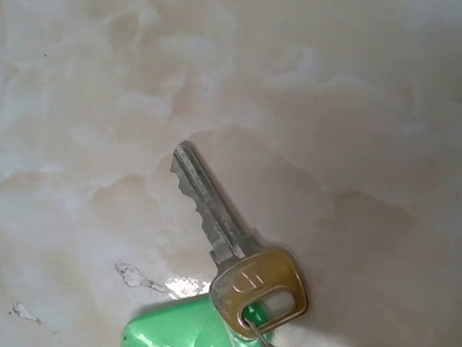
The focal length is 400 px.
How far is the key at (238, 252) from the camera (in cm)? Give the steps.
Actual size ≈ 5.4 cm
Edges: (180, 144), (278, 327)
Size in the image = √((278 - 180)² + (327 - 144)²) = 208 px
Distance from the camera = focal length × actual size / size in the image = 400 × 5.4 / 208 = 10.4 cm
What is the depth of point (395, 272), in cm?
9.5
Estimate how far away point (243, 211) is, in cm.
10.3
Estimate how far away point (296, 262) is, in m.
0.10
